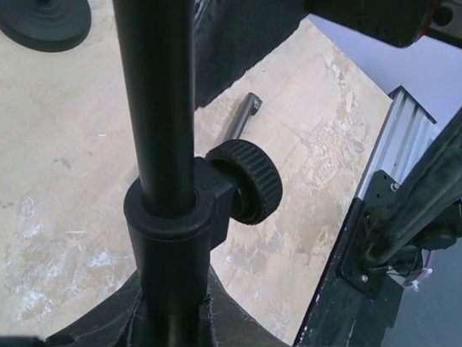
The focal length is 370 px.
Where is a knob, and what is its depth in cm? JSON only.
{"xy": [239, 159], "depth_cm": 8.4}
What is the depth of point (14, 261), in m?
0.339
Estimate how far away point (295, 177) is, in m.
0.509
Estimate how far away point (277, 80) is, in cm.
54.8
